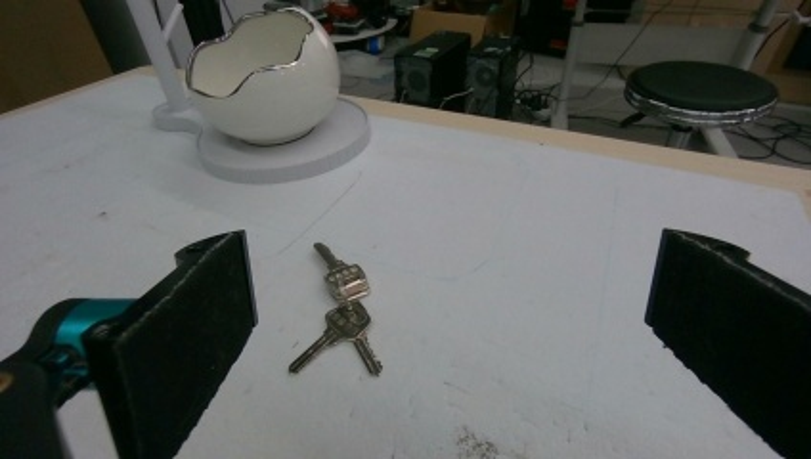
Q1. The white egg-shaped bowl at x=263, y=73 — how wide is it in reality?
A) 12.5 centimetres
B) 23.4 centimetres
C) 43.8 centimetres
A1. A)

